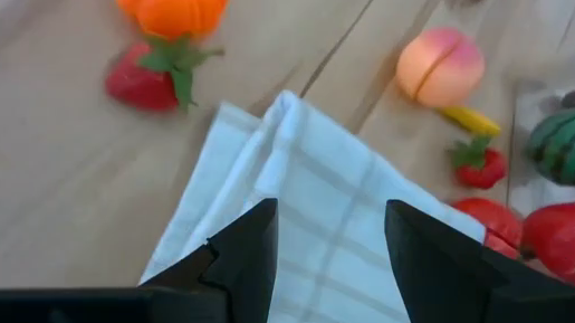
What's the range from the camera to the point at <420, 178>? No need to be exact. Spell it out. Two hundred fifty-three millimetres
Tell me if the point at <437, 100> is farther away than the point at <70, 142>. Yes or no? Yes
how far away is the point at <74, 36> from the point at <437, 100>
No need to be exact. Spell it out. Two hundred eleven millimetres
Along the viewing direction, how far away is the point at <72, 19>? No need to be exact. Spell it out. One hundred sixty-nine millimetres
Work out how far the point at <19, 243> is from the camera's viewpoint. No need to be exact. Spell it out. One hundred fifty-six millimetres
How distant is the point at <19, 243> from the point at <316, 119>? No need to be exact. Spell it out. One hundred forty millimetres
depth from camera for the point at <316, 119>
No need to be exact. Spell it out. One hundred seventy-six millimetres
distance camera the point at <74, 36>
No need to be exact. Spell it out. One hundred sixty-nine millimetres
